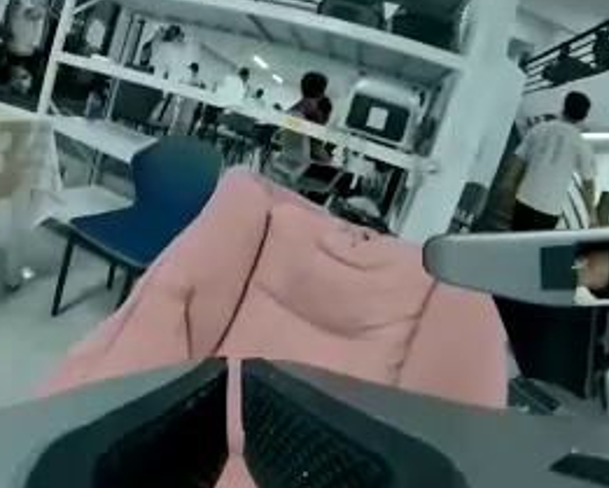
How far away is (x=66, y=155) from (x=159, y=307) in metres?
2.350

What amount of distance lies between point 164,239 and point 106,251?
251 mm

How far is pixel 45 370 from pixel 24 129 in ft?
2.751

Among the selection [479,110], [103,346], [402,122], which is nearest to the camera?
[103,346]

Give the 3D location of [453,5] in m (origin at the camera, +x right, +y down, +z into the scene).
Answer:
(0.788, -1.129, 1.484)

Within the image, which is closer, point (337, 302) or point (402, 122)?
point (337, 302)

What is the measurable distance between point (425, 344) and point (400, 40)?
107.6 cm

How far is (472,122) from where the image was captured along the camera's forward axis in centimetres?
155.2

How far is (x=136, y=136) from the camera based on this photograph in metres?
1.871

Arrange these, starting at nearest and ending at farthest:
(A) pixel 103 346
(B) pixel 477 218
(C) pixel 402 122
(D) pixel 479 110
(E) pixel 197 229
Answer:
(A) pixel 103 346 < (E) pixel 197 229 < (C) pixel 402 122 < (D) pixel 479 110 < (B) pixel 477 218

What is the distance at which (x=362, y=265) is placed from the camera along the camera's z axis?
715 millimetres

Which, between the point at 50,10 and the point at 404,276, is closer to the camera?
the point at 404,276

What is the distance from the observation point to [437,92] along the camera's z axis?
5.459 ft

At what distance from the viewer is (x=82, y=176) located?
214.8cm

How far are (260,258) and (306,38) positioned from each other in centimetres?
130.6

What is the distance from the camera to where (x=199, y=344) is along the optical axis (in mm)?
628

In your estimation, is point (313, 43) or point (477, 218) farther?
point (477, 218)

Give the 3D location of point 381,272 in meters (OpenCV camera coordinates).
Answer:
(0.153, 0.057, 0.718)

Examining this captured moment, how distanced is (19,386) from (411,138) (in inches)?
64.69

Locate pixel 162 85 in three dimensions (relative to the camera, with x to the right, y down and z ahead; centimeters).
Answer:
(-61.7, -69.8, 136.3)

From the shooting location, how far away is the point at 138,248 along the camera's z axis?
3.837 feet

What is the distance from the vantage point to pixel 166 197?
4.452 feet

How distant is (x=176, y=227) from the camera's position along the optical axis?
1.365 m
